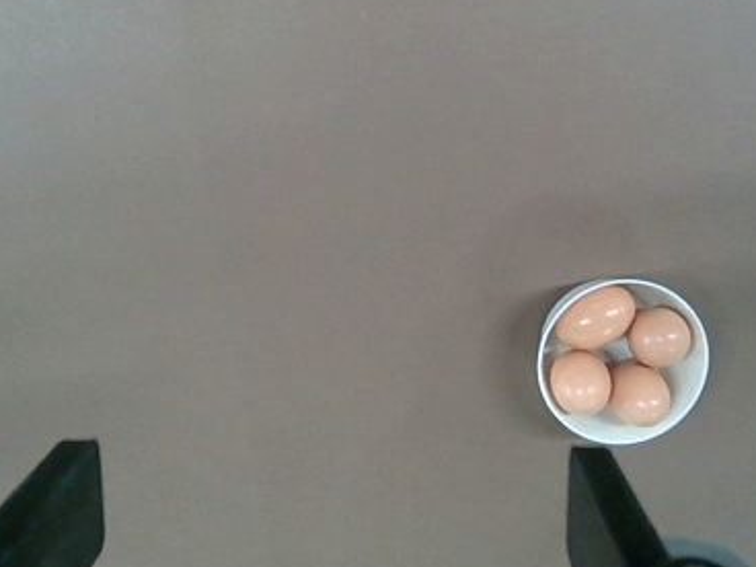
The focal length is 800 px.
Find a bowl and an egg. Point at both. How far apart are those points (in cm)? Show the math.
Bowl: at (685, 376), depth ≈ 55.3 cm
Egg: at (598, 319), depth ≈ 54.4 cm
Difference across the image ≈ 7.6 cm
Depth difference = 55.3 − 54.4 = 0.9 cm
Total distance = √(difference across the image² + depth difference²) = √(7.6² + 0.9²) = 7.7 cm
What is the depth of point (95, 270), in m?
0.573
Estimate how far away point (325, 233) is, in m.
0.572
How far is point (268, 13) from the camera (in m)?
0.550
